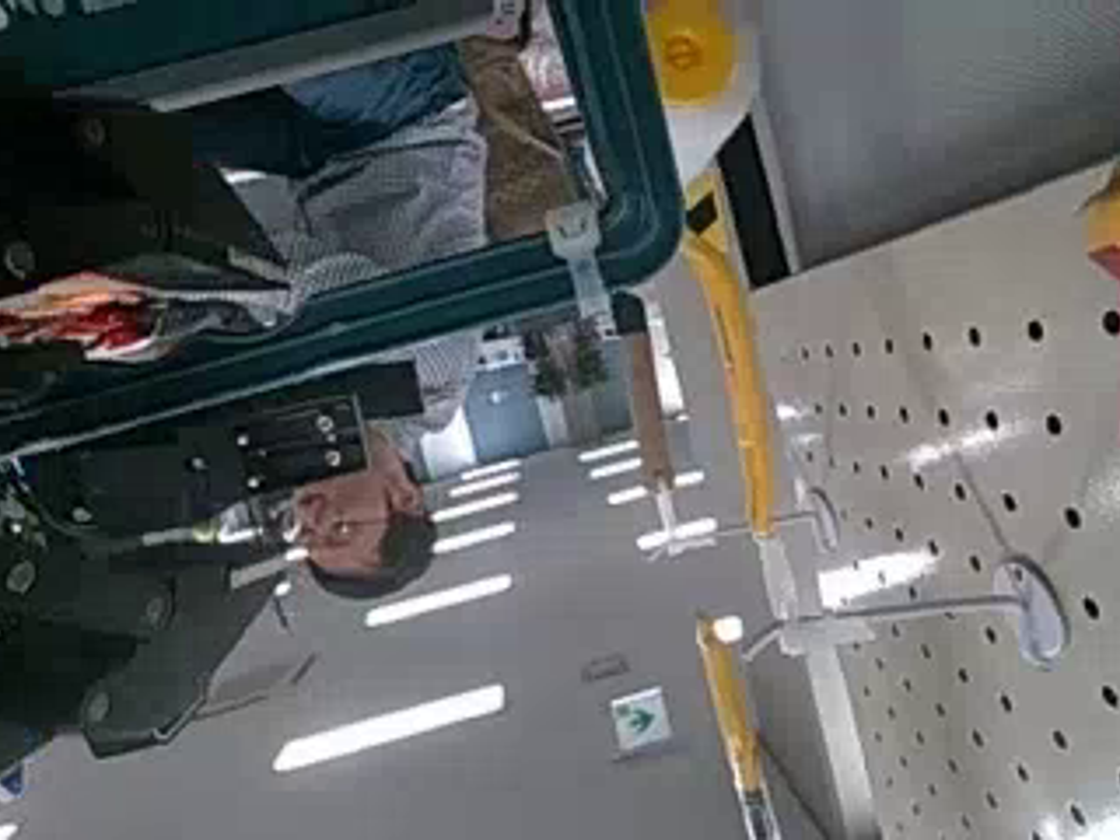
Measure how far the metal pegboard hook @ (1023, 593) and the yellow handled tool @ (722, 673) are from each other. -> ~18.6 centimetres
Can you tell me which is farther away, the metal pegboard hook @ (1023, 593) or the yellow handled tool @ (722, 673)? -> the yellow handled tool
